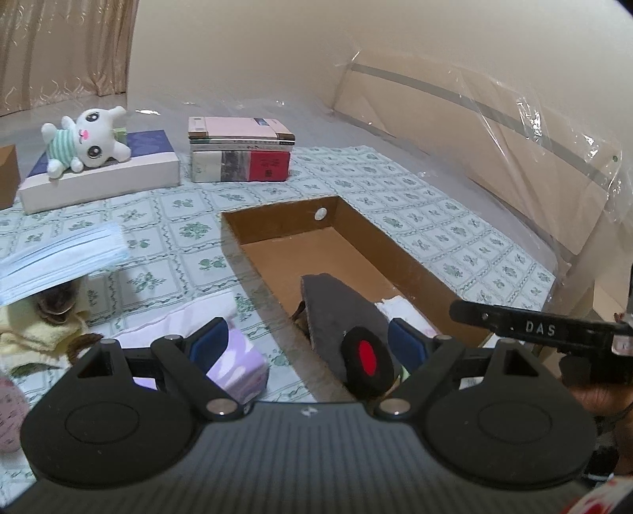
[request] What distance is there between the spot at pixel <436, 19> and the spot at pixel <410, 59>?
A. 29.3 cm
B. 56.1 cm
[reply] A.
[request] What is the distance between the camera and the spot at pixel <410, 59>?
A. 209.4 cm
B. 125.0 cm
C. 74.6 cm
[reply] B.
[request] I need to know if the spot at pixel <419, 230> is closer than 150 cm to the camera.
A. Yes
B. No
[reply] A.
